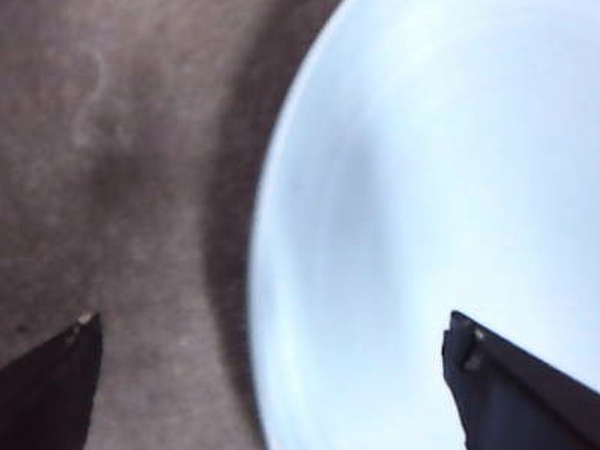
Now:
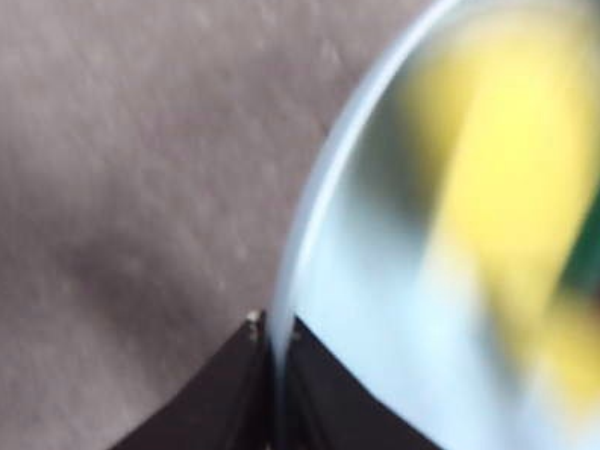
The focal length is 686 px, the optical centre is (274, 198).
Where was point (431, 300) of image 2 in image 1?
out of view
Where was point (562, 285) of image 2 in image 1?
out of view
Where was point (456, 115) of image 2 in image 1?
out of view
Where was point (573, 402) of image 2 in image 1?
out of view
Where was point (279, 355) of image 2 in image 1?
on the gripper
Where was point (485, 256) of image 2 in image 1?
out of view
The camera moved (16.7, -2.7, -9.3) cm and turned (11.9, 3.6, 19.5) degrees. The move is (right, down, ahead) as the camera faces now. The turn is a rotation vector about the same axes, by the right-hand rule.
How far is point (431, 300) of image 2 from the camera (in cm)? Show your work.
In image 1: out of view, so can't triangulate
Depth by eye ≈ 16.0 cm
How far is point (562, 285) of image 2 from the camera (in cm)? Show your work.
In image 1: out of view, so can't triangulate
Depth by eye ≈ 17.9 cm
